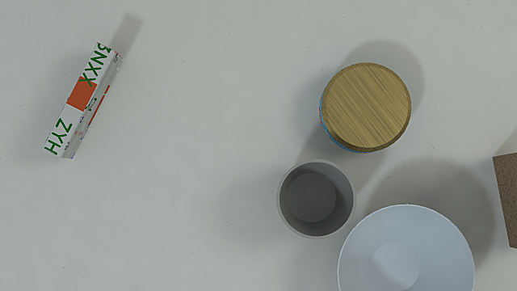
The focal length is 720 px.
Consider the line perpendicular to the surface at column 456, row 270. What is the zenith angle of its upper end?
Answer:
55 degrees
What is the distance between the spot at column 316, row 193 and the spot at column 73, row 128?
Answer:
23.9 centimetres
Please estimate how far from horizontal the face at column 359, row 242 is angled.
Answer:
52 degrees
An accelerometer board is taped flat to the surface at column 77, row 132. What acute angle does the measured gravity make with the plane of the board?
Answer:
1 degree
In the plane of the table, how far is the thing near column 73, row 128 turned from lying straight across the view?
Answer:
63 degrees
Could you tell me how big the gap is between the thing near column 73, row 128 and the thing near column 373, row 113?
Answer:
19.8 centimetres
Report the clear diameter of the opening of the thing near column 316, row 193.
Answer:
6.6 centimetres
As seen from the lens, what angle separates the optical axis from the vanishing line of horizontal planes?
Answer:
87 degrees
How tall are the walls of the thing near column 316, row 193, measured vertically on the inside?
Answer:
6.0 centimetres
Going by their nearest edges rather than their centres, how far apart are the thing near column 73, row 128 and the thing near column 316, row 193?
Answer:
19.1 centimetres
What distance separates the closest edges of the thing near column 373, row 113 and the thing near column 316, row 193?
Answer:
2.3 centimetres
